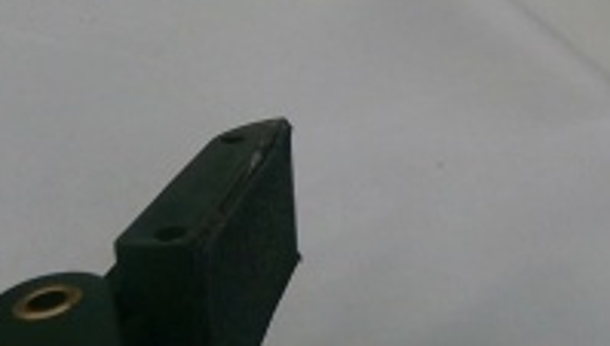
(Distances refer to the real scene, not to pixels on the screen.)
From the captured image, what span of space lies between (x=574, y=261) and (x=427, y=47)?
93 mm

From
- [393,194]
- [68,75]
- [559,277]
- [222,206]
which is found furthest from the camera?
[68,75]

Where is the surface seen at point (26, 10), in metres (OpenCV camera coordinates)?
(-0.098, -0.059, 0.259)

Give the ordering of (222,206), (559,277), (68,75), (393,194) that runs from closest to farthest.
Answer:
(222,206), (559,277), (393,194), (68,75)

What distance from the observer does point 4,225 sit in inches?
7.83

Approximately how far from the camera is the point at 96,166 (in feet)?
0.681

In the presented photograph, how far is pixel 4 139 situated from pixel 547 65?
0.171 meters

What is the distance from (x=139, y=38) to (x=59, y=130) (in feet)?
0.145

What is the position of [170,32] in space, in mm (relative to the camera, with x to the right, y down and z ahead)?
(-45, -50, 242)

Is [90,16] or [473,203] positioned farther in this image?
[90,16]

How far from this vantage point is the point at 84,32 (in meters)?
0.247

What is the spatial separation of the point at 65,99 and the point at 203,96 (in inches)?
1.69

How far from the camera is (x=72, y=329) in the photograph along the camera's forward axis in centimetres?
6.9

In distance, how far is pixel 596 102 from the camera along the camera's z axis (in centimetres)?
19.9

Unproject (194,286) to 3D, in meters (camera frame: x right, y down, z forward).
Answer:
(-0.011, 0.012, 0.073)

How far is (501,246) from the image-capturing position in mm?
172

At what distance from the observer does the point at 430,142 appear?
197 millimetres

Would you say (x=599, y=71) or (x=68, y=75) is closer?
(x=599, y=71)

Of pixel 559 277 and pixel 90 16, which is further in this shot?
pixel 90 16

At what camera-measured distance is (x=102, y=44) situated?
242mm

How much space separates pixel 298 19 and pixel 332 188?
77mm

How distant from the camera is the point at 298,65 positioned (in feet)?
0.738

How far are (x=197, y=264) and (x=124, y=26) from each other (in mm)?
192
